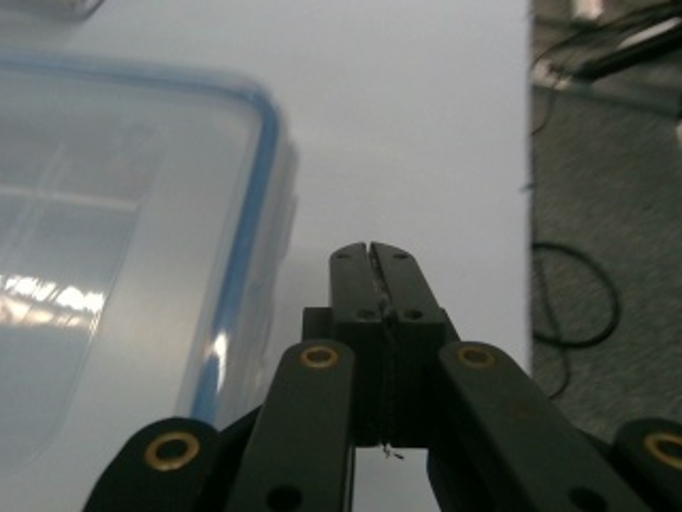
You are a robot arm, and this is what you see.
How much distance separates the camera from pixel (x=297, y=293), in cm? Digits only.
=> 17.3
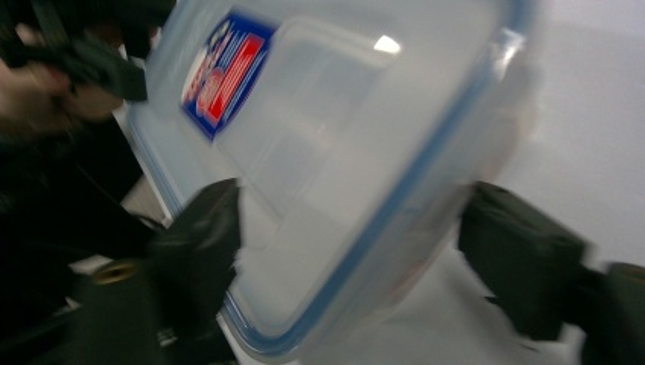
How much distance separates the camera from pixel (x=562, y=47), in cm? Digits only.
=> 14.7
